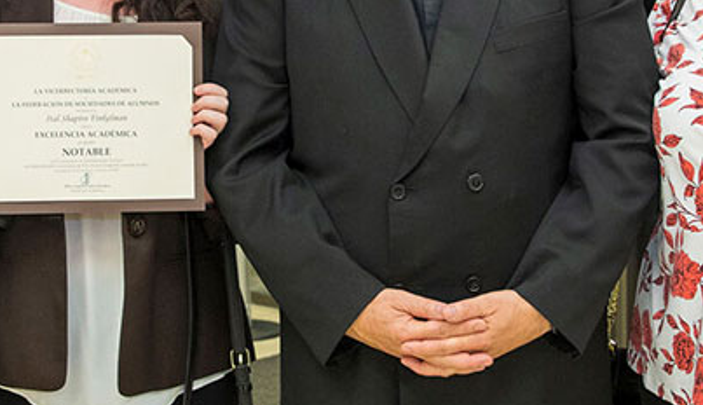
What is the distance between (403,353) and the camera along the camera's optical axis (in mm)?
1847

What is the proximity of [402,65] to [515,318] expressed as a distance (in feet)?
1.20

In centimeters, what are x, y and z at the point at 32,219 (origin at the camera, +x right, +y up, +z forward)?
(-49, -3, 210)

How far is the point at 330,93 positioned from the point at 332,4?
13cm

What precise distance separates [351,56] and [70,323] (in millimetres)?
610

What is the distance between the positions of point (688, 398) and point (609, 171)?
34cm

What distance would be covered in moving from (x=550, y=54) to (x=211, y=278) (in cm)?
66

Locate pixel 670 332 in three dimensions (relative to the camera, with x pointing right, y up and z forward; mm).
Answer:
(442, -178, 1955)

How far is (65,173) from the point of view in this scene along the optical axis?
2016 mm

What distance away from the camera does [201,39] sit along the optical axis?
201 cm

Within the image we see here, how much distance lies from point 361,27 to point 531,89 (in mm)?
246

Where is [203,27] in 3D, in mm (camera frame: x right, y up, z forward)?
(-231, 273, 2120)

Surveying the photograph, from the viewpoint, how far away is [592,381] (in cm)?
196

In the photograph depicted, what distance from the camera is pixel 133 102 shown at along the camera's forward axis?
6.58 feet

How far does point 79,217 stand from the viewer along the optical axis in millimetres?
2108

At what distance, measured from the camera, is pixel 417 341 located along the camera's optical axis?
183 centimetres

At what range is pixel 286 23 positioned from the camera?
1926 millimetres

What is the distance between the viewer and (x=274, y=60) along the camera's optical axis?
1.93 m
